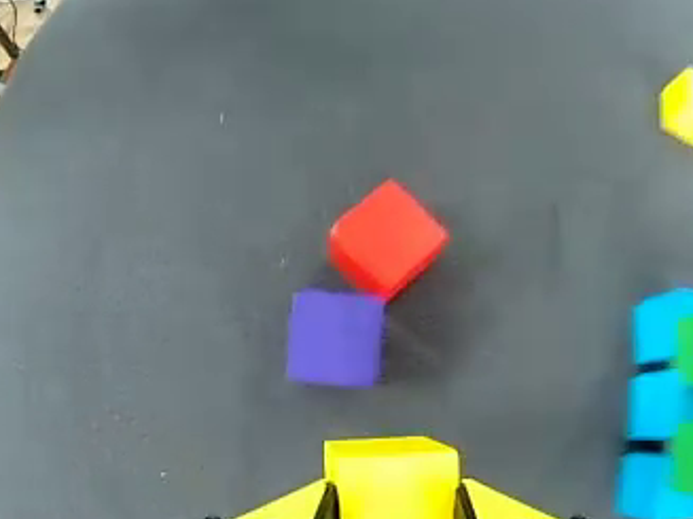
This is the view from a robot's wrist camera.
<question>If you tore the picture into two strips with a vertical tear separating the yellow cube at (691, 111) from the purple cube at (335, 327), which strip would the purple cube at (335, 327) be on, the left or right strip?</question>
<answer>left</answer>
<question>When swapping the purple cube at (335, 327) and the yellow cube at (691, 111), which object travels toward the right of the frame: the purple cube at (335, 327) or the yellow cube at (691, 111)?</question>
<answer>the purple cube</answer>
<question>Does the yellow cube at (691, 111) miss out on being the less distant of it and the purple cube at (335, 327) from the lens?</question>
<answer>yes</answer>
<question>Suppose both were swapped for identical balls at the same spots. Which ball would appear larger, the purple cube at (335, 327) or the yellow cube at (691, 111)?</question>
<answer>the purple cube</answer>
